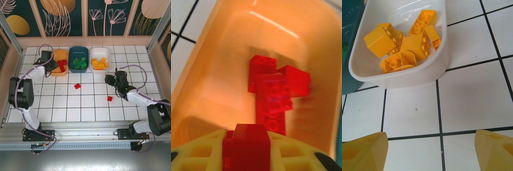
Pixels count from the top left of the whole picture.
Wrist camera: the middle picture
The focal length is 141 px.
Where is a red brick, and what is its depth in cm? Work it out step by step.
Position in the image: (246, 146)
Edge pixels: (222, 147), (270, 147)
Size in pixels = 270 - 222 = 48 px
Physical size ≈ 2.4 cm
Depth = focal length × physical size / size in pixels = 141 × 2.4 / 48 = 7.0 cm
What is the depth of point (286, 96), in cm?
16.1
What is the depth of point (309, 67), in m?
0.221
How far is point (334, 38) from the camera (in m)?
0.192
